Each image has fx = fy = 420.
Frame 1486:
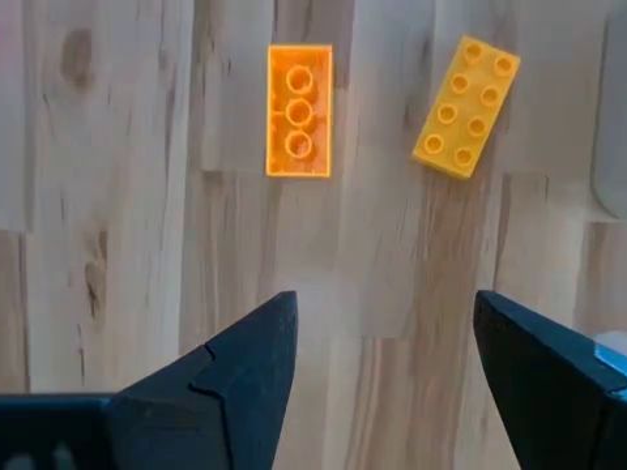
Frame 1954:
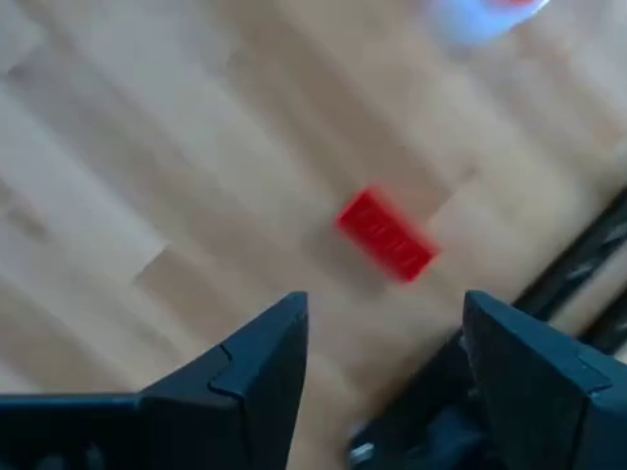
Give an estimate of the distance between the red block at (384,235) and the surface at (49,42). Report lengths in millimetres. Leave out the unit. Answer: 247
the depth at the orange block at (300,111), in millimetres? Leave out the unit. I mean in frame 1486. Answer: 216
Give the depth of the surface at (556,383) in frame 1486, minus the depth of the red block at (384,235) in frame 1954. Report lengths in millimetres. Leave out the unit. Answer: -204
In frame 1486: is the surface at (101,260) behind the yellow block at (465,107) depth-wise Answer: Yes
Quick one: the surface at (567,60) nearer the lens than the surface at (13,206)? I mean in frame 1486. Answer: Yes
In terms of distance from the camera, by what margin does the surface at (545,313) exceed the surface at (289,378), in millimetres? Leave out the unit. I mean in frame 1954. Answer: 192
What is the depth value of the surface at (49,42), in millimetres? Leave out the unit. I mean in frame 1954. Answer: 283
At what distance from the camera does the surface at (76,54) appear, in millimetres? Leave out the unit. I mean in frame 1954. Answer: 283
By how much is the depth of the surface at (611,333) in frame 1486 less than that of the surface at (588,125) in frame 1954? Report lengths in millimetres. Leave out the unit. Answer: 62
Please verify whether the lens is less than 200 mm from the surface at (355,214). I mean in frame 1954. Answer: No
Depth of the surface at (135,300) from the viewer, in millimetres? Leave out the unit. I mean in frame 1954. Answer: 292
